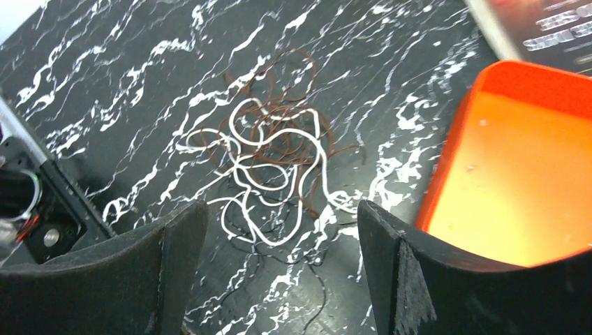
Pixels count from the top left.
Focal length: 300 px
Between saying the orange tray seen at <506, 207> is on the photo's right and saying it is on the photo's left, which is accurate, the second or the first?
the first

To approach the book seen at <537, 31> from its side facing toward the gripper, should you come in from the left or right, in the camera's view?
left

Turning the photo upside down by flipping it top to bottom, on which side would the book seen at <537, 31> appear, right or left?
right

